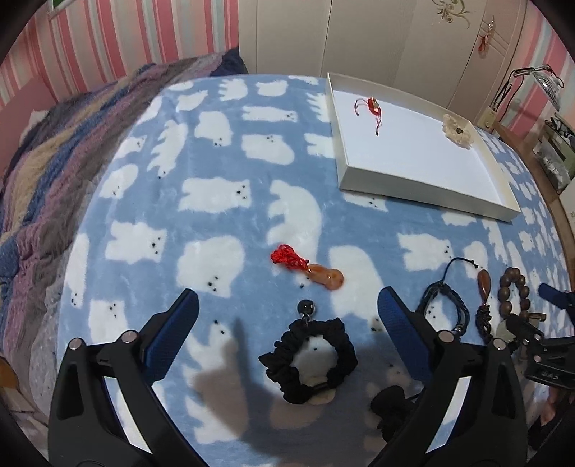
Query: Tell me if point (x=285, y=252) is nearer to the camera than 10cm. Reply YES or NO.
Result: NO
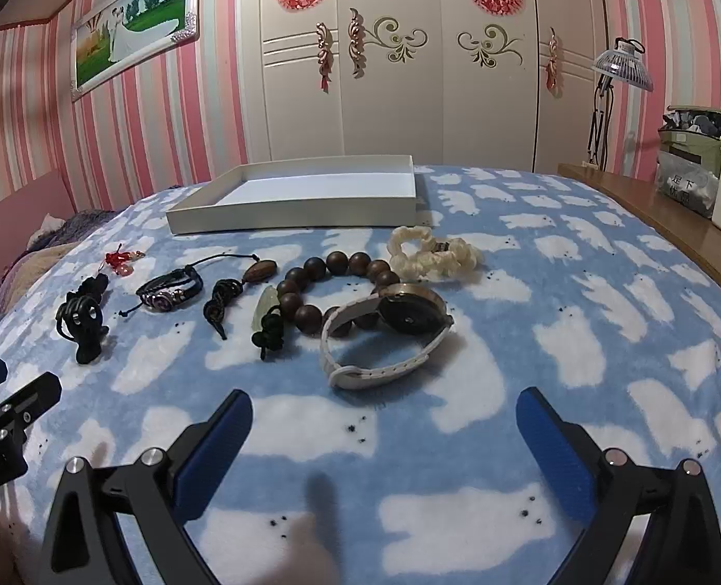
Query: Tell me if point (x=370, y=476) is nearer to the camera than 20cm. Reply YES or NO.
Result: YES
